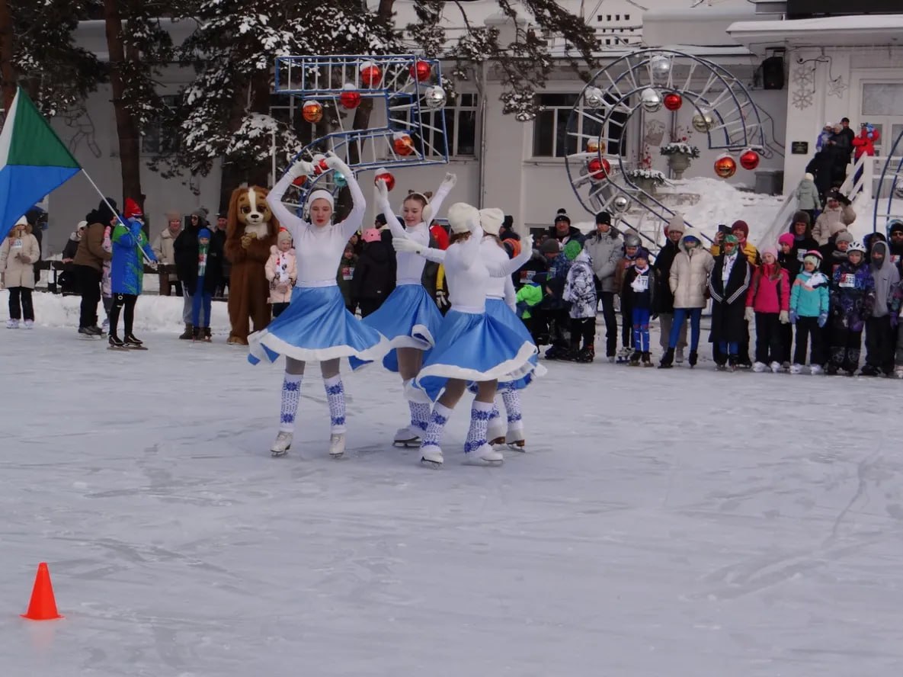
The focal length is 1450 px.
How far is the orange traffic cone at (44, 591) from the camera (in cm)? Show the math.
Edge pixels: (40, 562), (56, 619)
True span ≈ 22.0 cm
Span in the image = √((56 − 40)² + (619 − 562)²) = 59 px
Depth = focal length × true span ÷ span in the image = 1450 × 22.0 ÷ 59 = 540.7 cm
